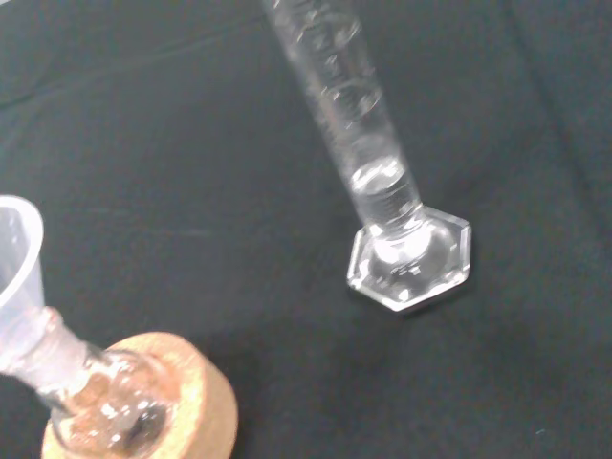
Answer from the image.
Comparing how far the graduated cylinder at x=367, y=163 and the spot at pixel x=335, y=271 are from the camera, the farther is the spot at pixel x=335, y=271.
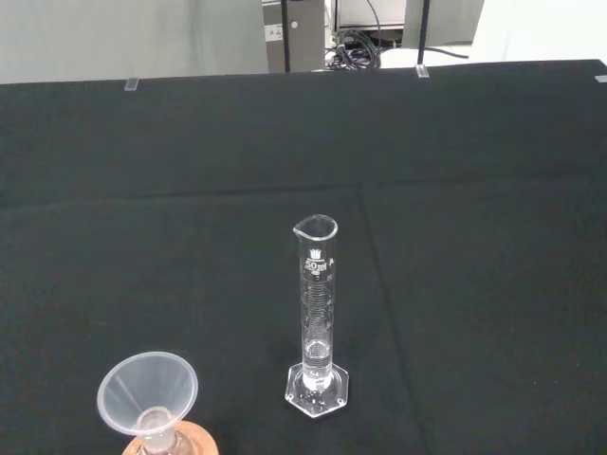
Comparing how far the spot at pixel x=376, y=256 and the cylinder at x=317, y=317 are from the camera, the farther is the spot at pixel x=376, y=256.
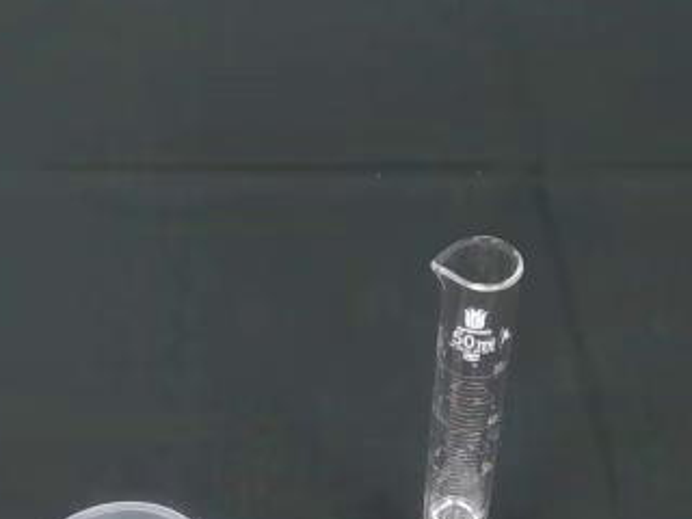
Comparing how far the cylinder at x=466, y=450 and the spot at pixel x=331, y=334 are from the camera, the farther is the spot at pixel x=331, y=334.
